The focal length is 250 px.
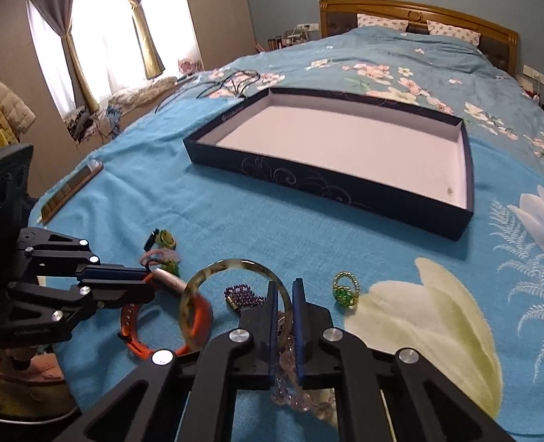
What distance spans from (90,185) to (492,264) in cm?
51.4

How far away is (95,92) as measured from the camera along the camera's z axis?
1.650m

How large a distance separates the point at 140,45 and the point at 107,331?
274.7cm

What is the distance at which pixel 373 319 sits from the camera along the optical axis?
0.129 meters

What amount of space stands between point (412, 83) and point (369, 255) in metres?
0.764

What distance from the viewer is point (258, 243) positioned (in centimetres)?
18.5

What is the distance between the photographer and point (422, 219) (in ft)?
0.519

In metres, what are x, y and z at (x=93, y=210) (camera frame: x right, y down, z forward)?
(-0.238, -0.016, 0.264)

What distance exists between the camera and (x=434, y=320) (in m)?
0.116

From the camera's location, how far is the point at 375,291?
141 millimetres

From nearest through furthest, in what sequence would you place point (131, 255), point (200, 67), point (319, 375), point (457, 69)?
1. point (319, 375)
2. point (131, 255)
3. point (457, 69)
4. point (200, 67)

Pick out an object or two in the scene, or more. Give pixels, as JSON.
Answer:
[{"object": "green ring", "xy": [345, 291]}, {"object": "mottled bangle", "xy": [202, 283]}]

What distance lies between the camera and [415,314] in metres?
0.123

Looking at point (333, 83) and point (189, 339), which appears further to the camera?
point (333, 83)

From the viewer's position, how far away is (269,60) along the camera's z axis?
1.072 m

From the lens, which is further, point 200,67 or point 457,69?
point 200,67

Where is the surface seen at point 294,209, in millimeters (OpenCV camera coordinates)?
(19, -10, 203)

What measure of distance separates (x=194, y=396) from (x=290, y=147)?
25.8 centimetres
